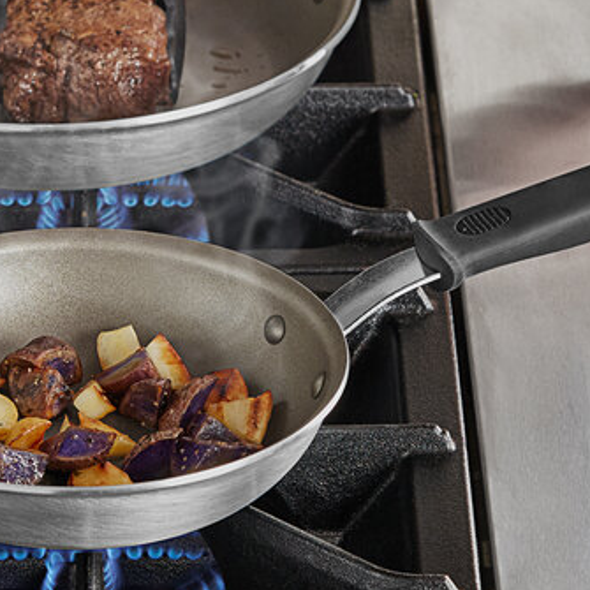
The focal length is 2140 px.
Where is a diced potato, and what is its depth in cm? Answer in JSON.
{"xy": [46, 358], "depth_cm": 80.9}
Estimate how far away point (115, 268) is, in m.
0.835
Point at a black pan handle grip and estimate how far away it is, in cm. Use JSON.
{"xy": [557, 210], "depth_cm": 80.6}
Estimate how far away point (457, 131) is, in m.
0.963
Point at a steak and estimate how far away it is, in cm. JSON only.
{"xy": [81, 39], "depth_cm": 90.3}
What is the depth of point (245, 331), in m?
0.821
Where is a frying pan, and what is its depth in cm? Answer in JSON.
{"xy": [171, 303], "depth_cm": 83.2}
